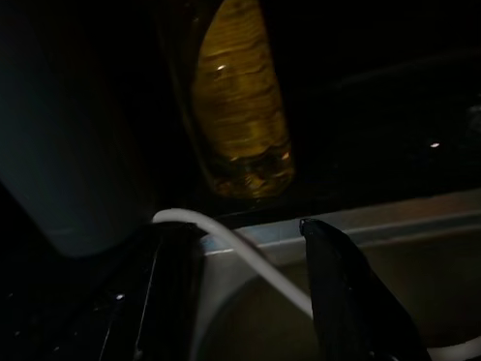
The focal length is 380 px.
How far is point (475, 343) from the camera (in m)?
0.277
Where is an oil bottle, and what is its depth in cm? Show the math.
Position in the image: (205, 9)
Endpoints: (173, 82), (270, 50)
Apparent size = √((270 − 173)² + (82 − 50)²) = 102 px
True size ≈ 7.8 cm
Distance = focal length × true size / apparent size = 380 × 7.8 / 102 = 29.1 cm
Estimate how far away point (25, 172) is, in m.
0.278
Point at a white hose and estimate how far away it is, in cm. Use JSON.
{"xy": [453, 354], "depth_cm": 27.7}
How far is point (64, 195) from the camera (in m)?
0.289
